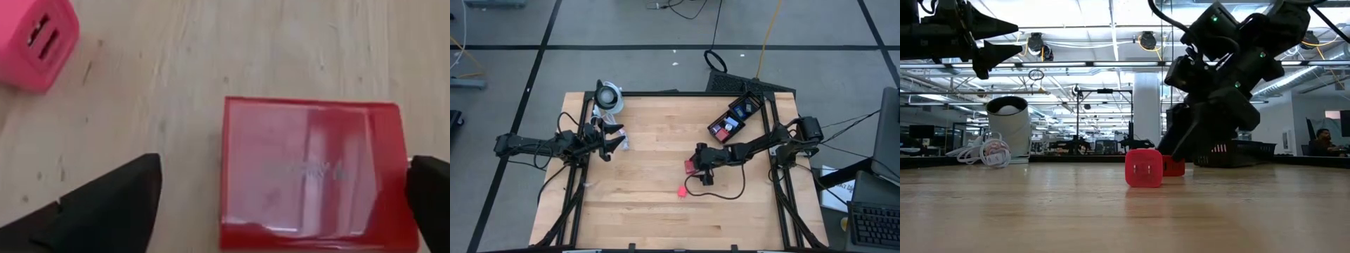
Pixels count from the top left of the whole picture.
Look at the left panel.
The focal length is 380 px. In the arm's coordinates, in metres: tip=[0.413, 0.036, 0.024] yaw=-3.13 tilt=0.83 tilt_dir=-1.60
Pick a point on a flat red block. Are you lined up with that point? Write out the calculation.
Flat red block: at (314, 188)
Going straight down, the gripper lands at: (281, 169)
Offset right in the image ≈ 0.009 m
Offset up in the image ≈ -0.006 m
Image right, in the arm's axes = (cos(yaw), sin(yaw)) = (cos(-3.13), sin(-3.13)) = (-1.000, -0.012)
Image up, in the arm's axes = (-sin(yaw), cos(yaw)) = (0.012, -1.000)
Move = offset right · image right + offset up · image up = 0.009 · (-1.000, -0.012) + (-0.006) · (0.012, -1.000) = (-0.009, 0.006) m
New position = tip + move = (0.413, 0.036) + (-0.009, 0.006) = (0.404, 0.042) m
Distance to move = √((-0.009)² + 0.006²) = 0.011 m
Lined up (within 0.02 m)? 0.011 < 0.02, so yes
